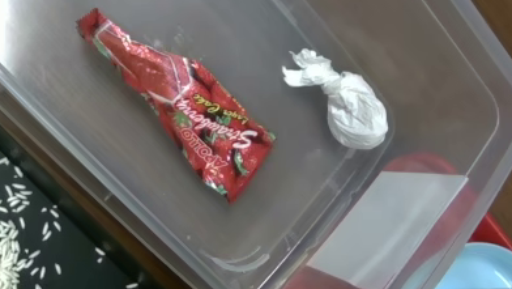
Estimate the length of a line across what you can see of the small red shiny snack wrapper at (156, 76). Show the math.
Physical span: about 13.5 cm
Edges: (91, 11), (254, 174)
Span in the image = sqrt((254 - 91)^2 + (174 - 11)^2) = 231 px
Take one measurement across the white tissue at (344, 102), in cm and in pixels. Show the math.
Physical span: about 7.9 cm
Edges: (300, 52), (380, 143)
Span in the image = sqrt((380 - 300)^2 + (143 - 52)^2) = 121 px
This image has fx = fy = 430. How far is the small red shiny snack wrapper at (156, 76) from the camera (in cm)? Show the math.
Distance = focal length * physical span / span in the image = 430 * 13.5 / 231 = 25.1 cm
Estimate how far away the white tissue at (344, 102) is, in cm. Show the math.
Distance = focal length * physical span / span in the image = 430 * 7.9 / 121 = 28.1 cm
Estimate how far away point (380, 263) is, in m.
0.215
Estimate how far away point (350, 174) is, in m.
0.296
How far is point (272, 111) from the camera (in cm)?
28.2
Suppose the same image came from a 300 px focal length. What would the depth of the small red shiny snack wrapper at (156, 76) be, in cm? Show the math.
Distance = focal length * physical span / span in the image = 300 * 13.5 / 231 = 17.5 cm
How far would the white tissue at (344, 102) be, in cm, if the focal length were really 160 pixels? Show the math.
Distance = focal length * physical span / span in the image = 160 * 7.9 / 121 = 10.4 cm
